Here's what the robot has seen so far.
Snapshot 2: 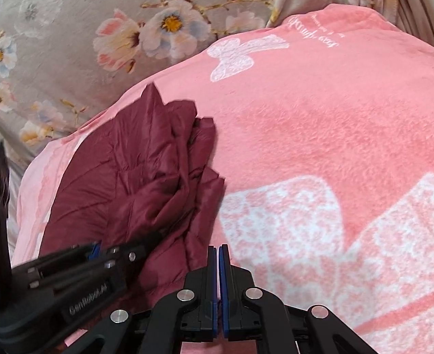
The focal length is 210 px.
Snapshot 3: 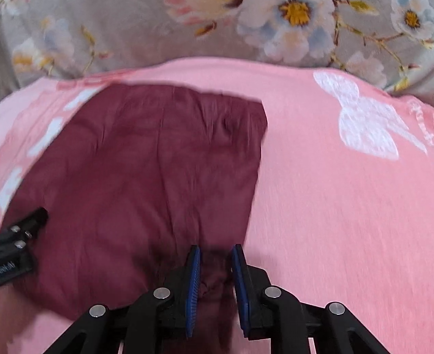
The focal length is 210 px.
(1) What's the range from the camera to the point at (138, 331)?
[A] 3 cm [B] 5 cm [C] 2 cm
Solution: B
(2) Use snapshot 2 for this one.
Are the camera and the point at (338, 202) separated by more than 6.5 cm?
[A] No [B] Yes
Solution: B
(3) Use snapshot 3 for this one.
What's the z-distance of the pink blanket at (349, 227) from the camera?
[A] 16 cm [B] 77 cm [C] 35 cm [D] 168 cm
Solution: A
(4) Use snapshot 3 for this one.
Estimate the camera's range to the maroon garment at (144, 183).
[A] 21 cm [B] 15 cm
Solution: B
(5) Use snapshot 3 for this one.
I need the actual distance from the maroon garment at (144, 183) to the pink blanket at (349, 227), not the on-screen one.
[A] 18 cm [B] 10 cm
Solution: A
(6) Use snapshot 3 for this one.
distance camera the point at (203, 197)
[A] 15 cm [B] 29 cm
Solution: A
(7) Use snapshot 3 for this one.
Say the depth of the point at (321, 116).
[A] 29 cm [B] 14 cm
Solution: A
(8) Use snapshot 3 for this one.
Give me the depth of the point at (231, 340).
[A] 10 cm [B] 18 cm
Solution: A
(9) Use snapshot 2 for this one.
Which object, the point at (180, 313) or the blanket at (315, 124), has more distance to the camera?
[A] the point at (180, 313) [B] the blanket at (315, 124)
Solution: B
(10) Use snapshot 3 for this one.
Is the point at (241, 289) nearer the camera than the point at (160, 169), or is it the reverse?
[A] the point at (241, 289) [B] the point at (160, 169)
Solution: A
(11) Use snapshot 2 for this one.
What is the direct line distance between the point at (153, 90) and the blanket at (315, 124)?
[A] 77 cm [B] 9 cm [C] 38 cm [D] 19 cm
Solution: D
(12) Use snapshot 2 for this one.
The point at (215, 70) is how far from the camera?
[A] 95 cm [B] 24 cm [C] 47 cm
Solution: C
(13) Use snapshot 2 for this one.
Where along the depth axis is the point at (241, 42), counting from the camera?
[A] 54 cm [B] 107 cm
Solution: A
